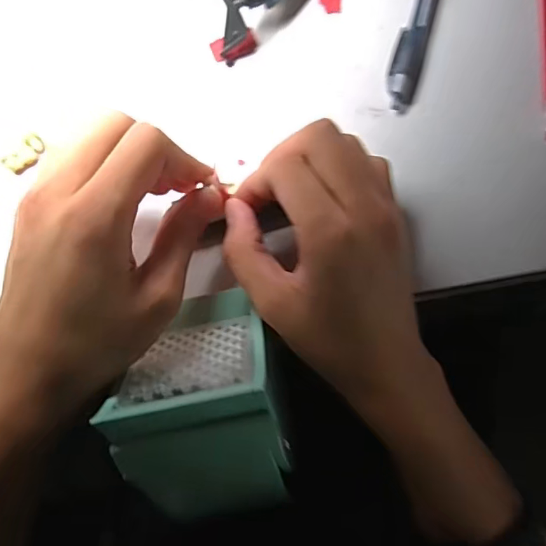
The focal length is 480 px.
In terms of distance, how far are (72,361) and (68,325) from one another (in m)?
0.018

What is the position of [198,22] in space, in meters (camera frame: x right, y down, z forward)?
(-0.045, -0.154, 0.331)

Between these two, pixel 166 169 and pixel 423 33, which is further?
pixel 423 33

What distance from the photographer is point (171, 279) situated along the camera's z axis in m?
0.232

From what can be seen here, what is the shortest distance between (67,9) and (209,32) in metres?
0.092

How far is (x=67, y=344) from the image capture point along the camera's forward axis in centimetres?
21.4

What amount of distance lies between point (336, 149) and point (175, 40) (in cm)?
16.1

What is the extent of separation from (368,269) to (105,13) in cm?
25.0

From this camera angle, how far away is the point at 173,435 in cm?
22.2

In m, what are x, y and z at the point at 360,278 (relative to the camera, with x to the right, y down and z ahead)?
(0.039, 0.004, 0.208)

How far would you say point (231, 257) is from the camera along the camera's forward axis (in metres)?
0.240

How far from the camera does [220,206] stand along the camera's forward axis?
0.259 m

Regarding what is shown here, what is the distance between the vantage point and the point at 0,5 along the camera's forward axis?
34.8 centimetres

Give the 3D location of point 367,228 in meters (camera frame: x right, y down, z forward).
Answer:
(0.042, -0.018, 0.211)

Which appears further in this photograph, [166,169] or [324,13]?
[324,13]

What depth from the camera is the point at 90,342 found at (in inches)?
8.54

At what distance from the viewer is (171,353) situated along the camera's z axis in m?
0.253

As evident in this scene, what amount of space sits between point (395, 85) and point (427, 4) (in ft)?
0.181

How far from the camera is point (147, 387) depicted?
228mm

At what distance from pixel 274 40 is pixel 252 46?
0.59 inches
